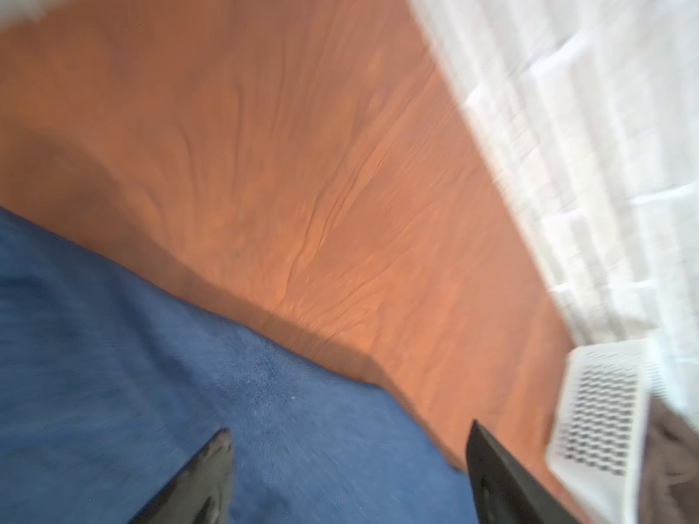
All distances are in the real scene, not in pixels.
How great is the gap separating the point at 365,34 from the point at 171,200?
0.228m

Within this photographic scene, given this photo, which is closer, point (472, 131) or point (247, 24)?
point (247, 24)

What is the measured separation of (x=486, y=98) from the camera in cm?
33.8

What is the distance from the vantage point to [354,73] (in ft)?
0.888

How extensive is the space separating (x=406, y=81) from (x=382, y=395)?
0.959ft

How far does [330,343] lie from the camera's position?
236 millimetres

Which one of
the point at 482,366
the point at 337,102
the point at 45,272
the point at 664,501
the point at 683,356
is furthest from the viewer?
the point at 683,356

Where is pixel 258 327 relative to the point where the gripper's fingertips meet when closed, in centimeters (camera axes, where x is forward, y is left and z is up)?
(11.1, 6.3, 1.1)

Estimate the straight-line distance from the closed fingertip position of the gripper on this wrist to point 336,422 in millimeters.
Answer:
152

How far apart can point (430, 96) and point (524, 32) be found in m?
0.094

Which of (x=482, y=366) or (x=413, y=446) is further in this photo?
(x=482, y=366)

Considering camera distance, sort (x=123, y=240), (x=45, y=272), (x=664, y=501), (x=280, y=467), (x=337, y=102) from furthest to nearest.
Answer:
(x=664, y=501)
(x=337, y=102)
(x=280, y=467)
(x=123, y=240)
(x=45, y=272)

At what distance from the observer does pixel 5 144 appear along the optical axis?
0.142 metres

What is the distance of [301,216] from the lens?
22.9 cm

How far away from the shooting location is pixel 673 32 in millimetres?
237

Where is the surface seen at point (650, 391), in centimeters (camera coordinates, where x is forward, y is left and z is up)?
(51.5, -54.1, -21.8)

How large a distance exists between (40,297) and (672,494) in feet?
2.496

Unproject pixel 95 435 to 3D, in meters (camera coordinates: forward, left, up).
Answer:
(0.149, 0.132, -0.084)

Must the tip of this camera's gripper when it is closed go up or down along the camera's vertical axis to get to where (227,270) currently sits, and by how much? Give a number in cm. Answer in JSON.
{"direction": "up", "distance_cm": 4.9}

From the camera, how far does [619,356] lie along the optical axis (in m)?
0.440

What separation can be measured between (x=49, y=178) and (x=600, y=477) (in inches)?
23.54

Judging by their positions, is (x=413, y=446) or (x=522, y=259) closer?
(x=413, y=446)

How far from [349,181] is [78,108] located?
0.573 feet

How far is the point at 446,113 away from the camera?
1.137 feet

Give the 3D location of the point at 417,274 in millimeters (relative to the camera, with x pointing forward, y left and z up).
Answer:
(300, -69, -13)

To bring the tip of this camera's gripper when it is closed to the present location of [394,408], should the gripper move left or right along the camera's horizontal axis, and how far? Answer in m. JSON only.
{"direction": "right", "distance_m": 0.041}

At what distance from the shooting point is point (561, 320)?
502 mm
